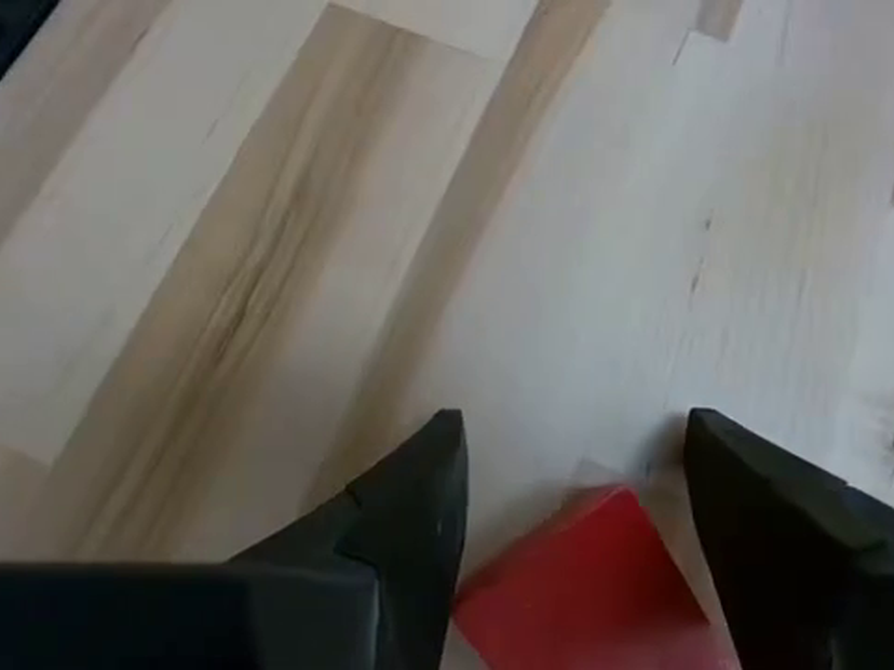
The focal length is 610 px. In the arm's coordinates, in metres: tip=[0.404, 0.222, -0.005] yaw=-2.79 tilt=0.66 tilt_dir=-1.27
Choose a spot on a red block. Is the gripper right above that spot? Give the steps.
Red block: at (589, 577)
Spot straight below the gripper: (574, 441)
Offset right in the picture ≈ 0.001 m
Offset up in the picture ≈ -0.022 m
Picture right, in the arm's axes = (cos(yaw), sin(yaw)) = (cos(-2.79), sin(-2.79)) = (-0.939, -0.344)
Picture up, in the arm's axes = (-sin(yaw), cos(yaw)) = (0.344, -0.939)
Move = offset right × picture right + offset up × picture up = 0.001 × (-0.939, -0.344) + (-0.022) × (0.344, -0.939) = (-0.009, 0.020) m
Target = tip + move = (0.404, 0.222) + (-0.009, 0.020) = (0.395, 0.242) m
Distance to move = √((-0.009)² + 0.020²) = 0.022 m
Lined up (within 0.02 m)? 0.022 ≥ 0.02, so no
